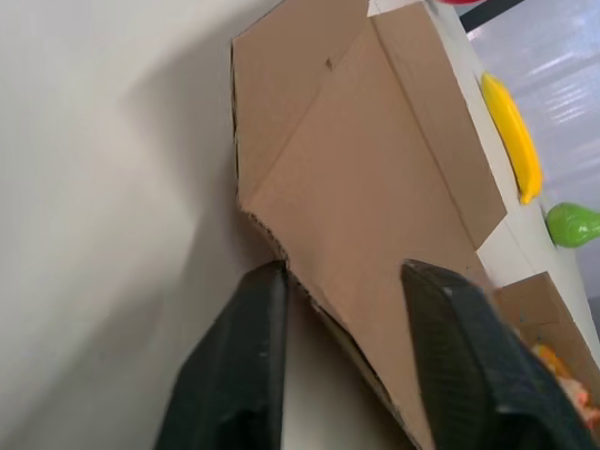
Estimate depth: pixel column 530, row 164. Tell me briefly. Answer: Roughly 56.9 centimetres from the viewpoint.
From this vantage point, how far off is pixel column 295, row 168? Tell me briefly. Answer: It's 14.1 centimetres away.
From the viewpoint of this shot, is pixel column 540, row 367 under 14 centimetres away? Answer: yes
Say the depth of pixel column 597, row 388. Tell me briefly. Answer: Depth: 32.7 centimetres.
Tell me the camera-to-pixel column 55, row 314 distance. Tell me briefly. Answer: Looks like 7.7 centimetres.
